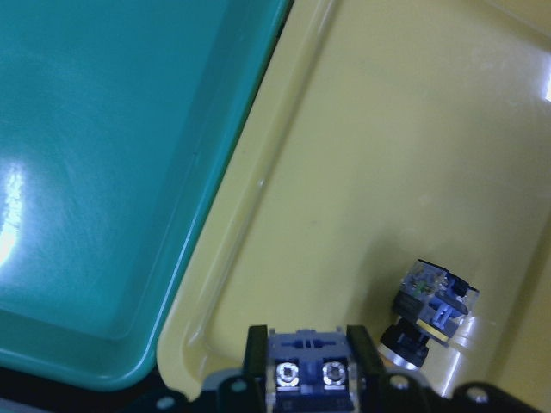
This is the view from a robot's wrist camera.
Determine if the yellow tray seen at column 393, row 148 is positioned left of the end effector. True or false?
False.
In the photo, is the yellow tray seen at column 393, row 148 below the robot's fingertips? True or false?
False.
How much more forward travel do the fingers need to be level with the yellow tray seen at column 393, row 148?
The yellow tray seen at column 393, row 148: 0.119 metres.
